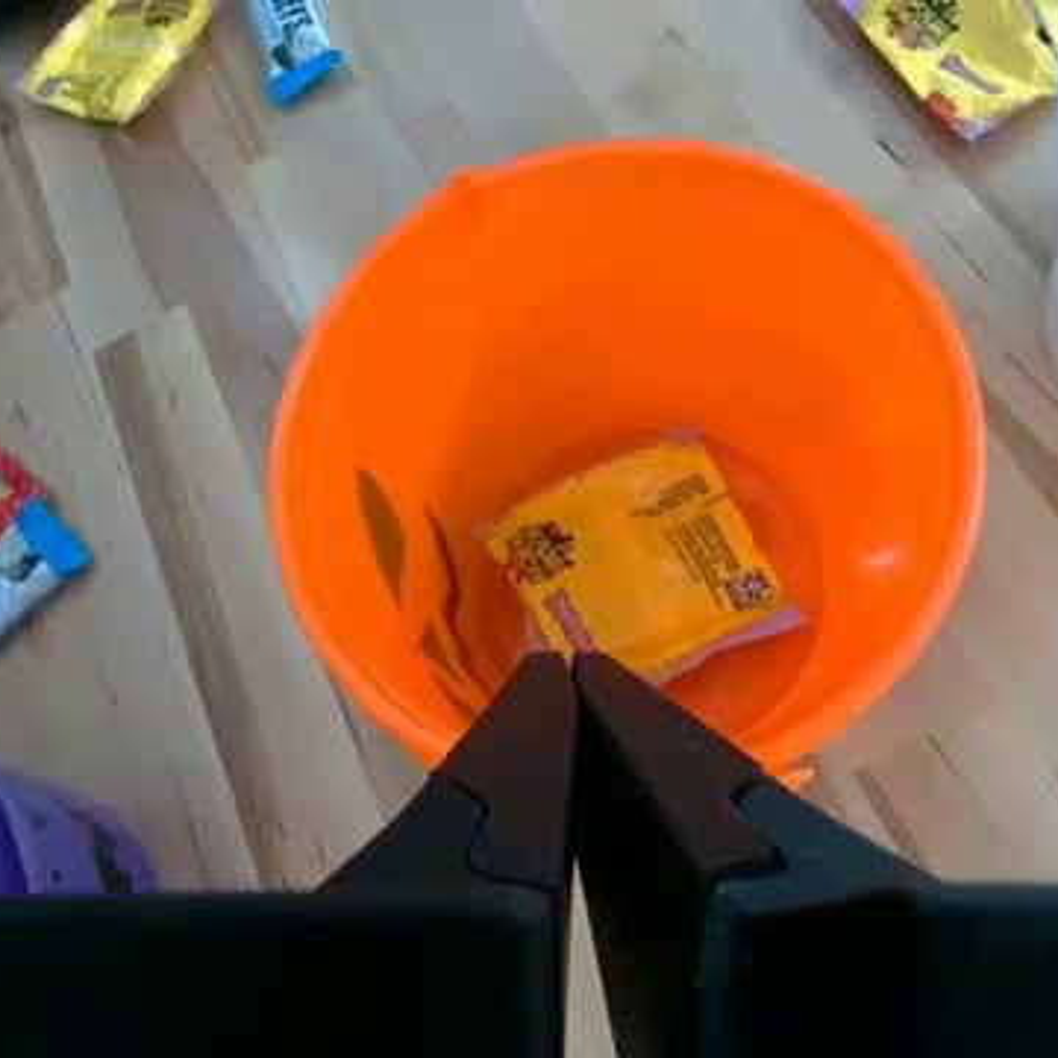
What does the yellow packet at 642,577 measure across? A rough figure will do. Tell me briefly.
Probably around 7 centimeters.
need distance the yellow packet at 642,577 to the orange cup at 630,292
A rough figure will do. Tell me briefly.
That's roughly 8 centimeters.
